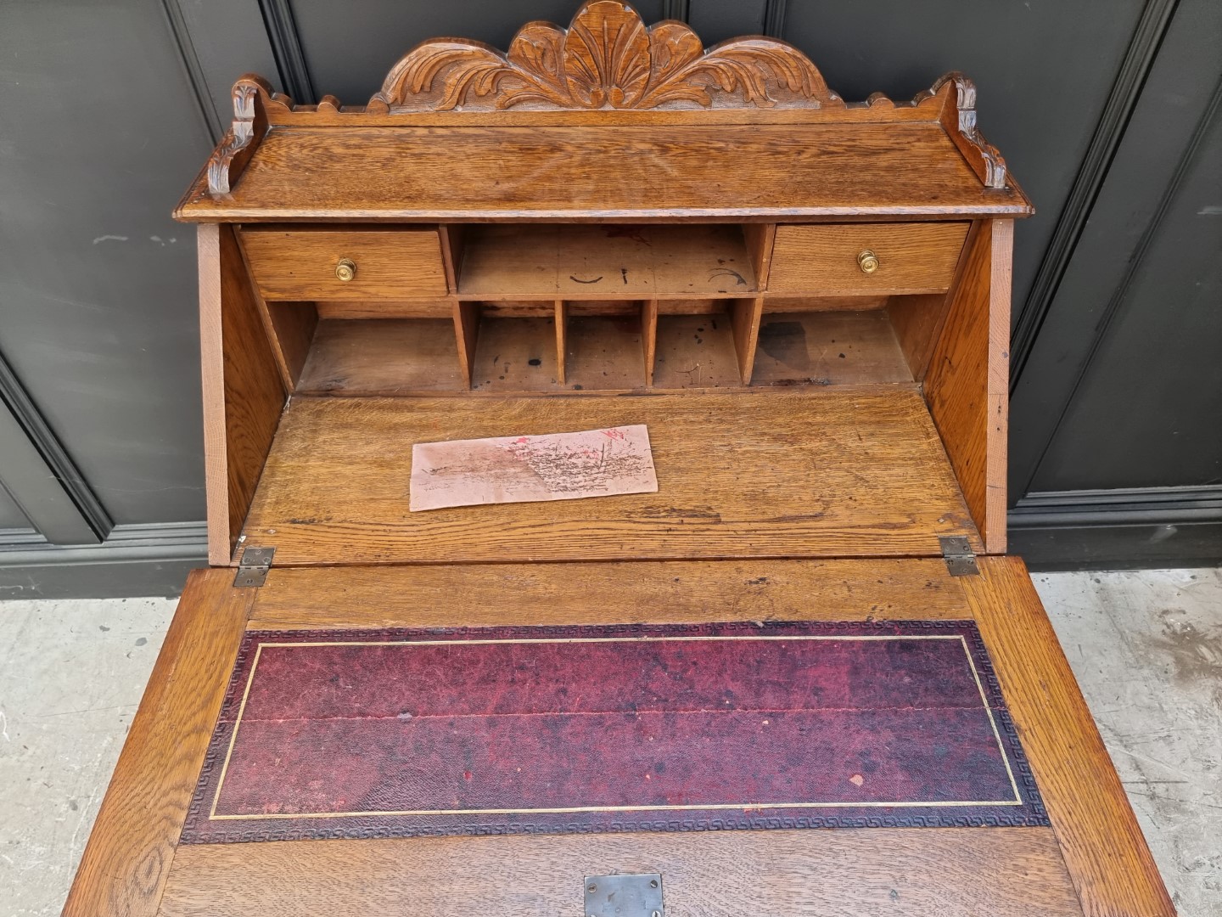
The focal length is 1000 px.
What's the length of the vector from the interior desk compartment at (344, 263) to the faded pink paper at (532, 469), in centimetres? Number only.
26.0
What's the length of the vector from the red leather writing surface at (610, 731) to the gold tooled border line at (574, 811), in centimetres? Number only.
6.9
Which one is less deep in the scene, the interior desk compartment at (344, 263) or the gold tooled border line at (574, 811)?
gold tooled border line
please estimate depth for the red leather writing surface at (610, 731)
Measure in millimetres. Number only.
806
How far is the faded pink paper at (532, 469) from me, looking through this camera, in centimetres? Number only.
97.0
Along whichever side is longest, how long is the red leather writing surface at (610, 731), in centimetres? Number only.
64.2
